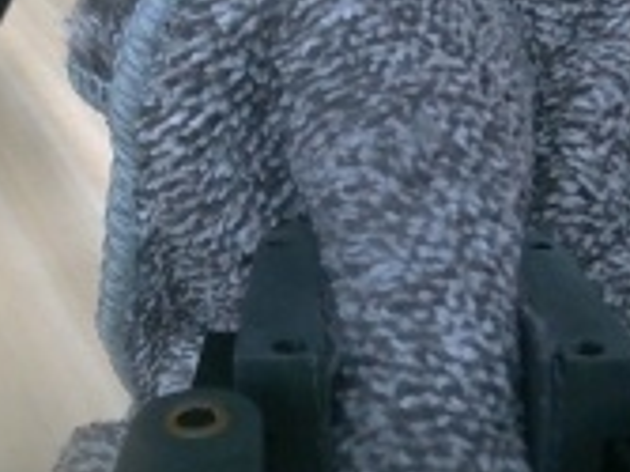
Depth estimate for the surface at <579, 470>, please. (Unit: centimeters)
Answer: 6.5 cm from the camera.
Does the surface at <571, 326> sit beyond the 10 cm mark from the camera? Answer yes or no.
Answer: no
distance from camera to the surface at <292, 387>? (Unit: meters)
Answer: Estimated at 0.062 m.
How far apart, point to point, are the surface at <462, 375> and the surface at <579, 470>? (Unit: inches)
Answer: Close to 0.5 in.
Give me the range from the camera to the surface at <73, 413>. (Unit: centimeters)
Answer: Estimated at 19.3 cm.
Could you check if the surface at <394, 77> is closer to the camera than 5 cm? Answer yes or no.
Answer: no
